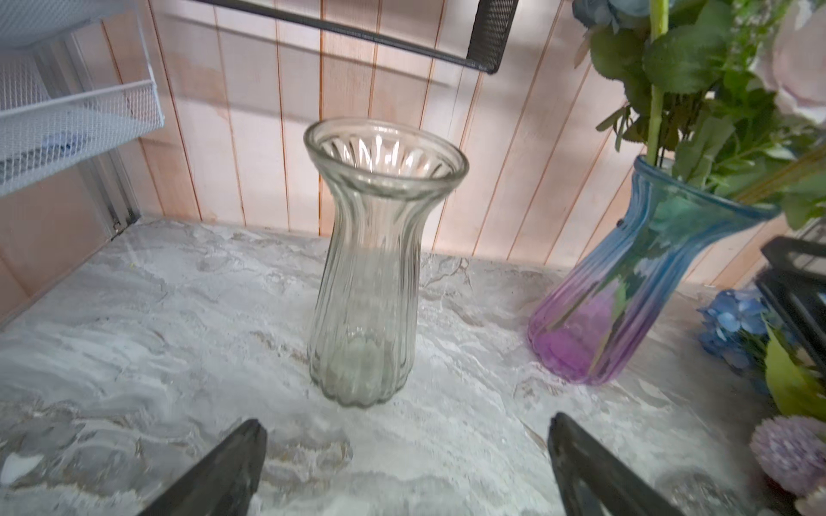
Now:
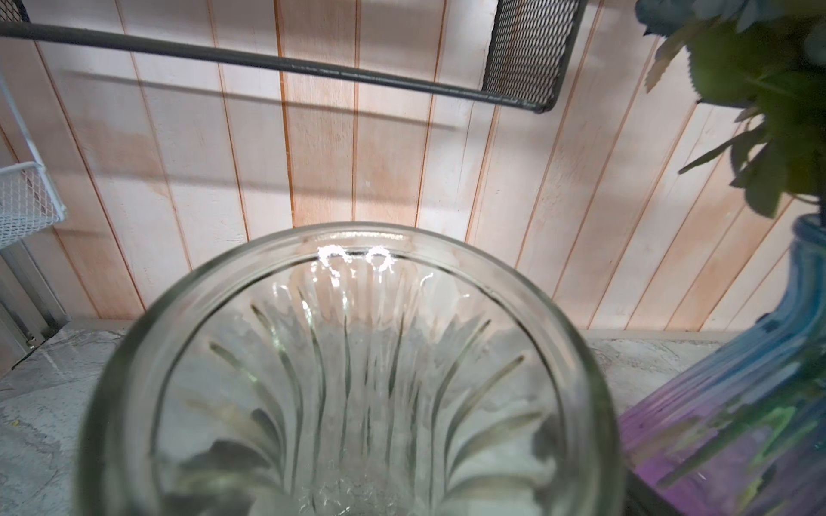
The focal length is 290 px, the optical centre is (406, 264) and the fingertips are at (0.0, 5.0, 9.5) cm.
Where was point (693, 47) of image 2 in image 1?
[593, 40]
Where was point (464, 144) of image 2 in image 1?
[455, 99]
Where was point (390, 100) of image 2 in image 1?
[401, 60]
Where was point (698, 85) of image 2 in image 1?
[596, 65]
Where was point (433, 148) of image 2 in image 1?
[431, 100]
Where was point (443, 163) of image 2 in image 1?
[438, 113]
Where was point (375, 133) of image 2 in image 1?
[387, 84]
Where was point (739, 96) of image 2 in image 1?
[620, 74]
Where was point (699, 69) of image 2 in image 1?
[597, 55]
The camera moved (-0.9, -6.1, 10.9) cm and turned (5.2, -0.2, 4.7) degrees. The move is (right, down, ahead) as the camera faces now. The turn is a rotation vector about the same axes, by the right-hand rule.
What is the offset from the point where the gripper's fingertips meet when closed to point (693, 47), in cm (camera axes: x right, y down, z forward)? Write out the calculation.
Same point in image 1: (593, 40)
Lens distortion: small
Without the rotation = (593, 40) rotated by (-5.2, 0.2, -4.7) degrees = (566, 66)
Disparity in x = 566 - 693 = -127 px
Pixels from centre = 566 - 406 = 160 px
Depth = (focal length * move right - pixels from centre * move ahead) / disparity = (290 * (-0.9) - 160 * 10.9) / (-127) = (-261 - 1744) / (-127) = -2005 / (-127) = 15.8 cm
Right of the camera ≈ 15.7 cm
Down from the camera ≈ -11.1 cm
Offset = (right, down, depth) - fingertips = (15.7, -11.1, 15.8) - (0.0, 5.0, 9.5) = (15.7, -16.1, 6.3) cm
Between the fingers? no
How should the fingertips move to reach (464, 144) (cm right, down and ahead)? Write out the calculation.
Same point in image 1: (455, 99)
Lens distortion: small
Without the rotation = (455, 99) rotated by (-5.2, 0.2, -4.7) degrees = (442, 129)
Disparity in x = 442 - 464 = -22 px
Pixels from centre = 442 - 406 = 36 px
Depth = (focal length * move right - pixels from centre * move ahead) / disparity = (290 * (-0.9) - 36 * 10.9) / (-22) = (-261 - 392.4) / (-22) = -653.4 / (-22) = 29.7 cm
Right of the camera ≈ 6.0 cm
Down from the camera ≈ -11.5 cm
Offset = (right, down, depth) - fingertips = (6.0, -11.5, 29.7) - (0.0, 5.0, 9.5) = (6.0, -16.5, 20.2) cm
Between the fingers? no
